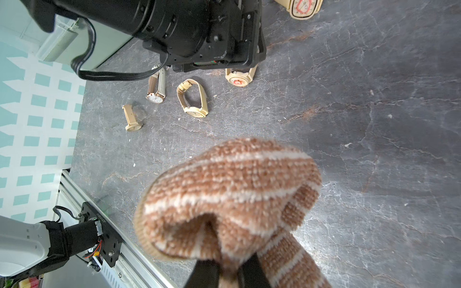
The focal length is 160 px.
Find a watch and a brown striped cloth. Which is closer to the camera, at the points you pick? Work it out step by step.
Watch: at (196, 112), depth ≈ 28.0 cm
Brown striped cloth: at (215, 223), depth ≈ 6.4 cm
Depths: 6.4 < 28.0
Closer: brown striped cloth
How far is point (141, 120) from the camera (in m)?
0.379
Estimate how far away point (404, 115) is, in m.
0.171
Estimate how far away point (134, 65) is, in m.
0.406
